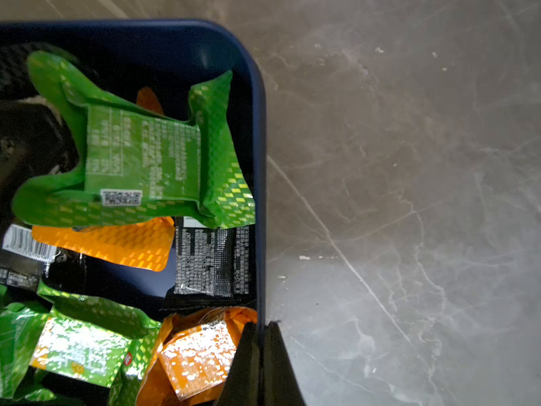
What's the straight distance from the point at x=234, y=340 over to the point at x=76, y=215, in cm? 8.4 centimeters
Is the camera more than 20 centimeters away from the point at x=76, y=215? no
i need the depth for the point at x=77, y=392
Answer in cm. 12.9 centimeters
